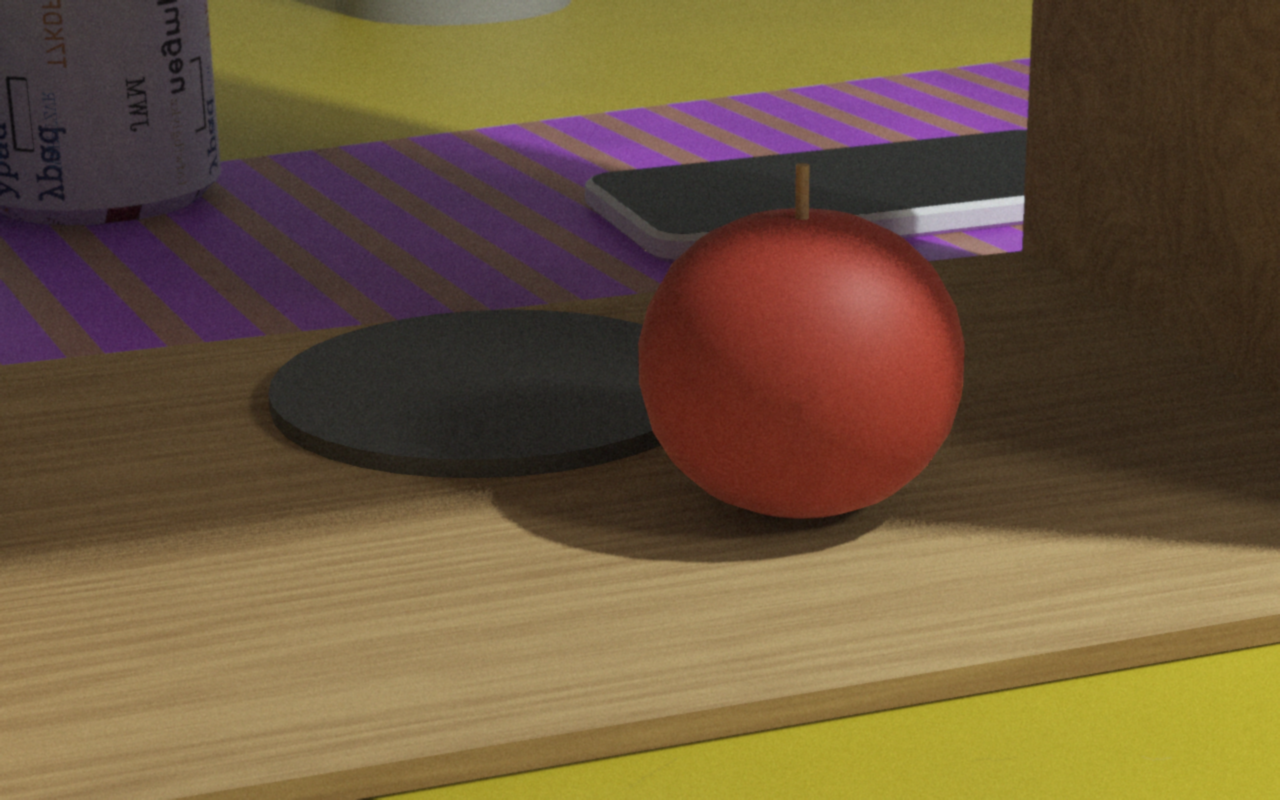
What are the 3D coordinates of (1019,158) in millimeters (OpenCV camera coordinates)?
(112, -71, 693)

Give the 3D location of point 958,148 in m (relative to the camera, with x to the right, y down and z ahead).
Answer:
(0.096, -0.076, 0.706)

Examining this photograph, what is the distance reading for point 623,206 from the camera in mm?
651

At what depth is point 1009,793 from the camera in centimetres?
36.2

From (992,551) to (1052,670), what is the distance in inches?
1.66

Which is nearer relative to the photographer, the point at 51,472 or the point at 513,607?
the point at 513,607

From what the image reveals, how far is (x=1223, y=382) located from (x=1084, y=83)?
9.4 centimetres

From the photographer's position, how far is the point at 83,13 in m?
0.645

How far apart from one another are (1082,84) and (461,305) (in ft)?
0.537

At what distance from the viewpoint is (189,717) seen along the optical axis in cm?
37.6

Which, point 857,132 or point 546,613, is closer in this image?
point 546,613

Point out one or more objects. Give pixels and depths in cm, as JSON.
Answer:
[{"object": "phone", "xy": [838, 181], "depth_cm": 67.2}]

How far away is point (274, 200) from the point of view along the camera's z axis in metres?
0.693

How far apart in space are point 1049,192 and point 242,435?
0.222 metres

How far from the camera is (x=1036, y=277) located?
1.942 ft

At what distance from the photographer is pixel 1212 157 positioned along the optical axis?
0.520m

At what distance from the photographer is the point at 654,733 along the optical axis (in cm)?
37.5

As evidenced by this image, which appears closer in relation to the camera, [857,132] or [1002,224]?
[1002,224]
